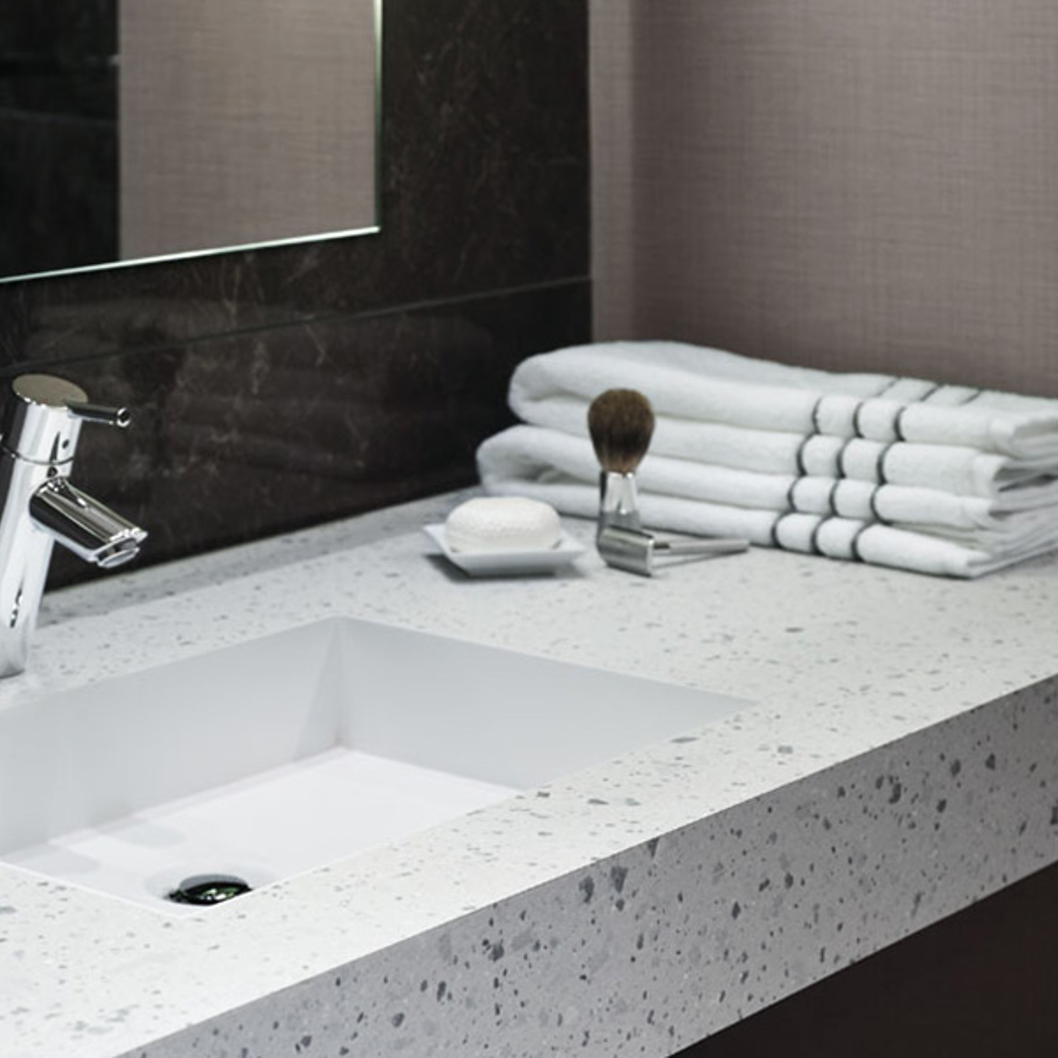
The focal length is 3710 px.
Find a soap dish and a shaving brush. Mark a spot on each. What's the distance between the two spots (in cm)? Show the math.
Soap dish: pixel (506, 558), depth ≈ 257.8 cm
Shaving brush: pixel (619, 452), depth ≈ 260.8 cm
Offset across the image ≈ 11.0 cm
Depth offset = 260.8 - 257.8 = 3.0 cm
Distance = √(offset across the image² + depth offset²) = √(11.0² + 3.0²) = 11.4 cm
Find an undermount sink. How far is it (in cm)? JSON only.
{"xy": [253, 760], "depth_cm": 247.5}
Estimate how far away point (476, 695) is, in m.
2.453
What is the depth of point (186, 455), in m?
2.648
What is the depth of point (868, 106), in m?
2.767
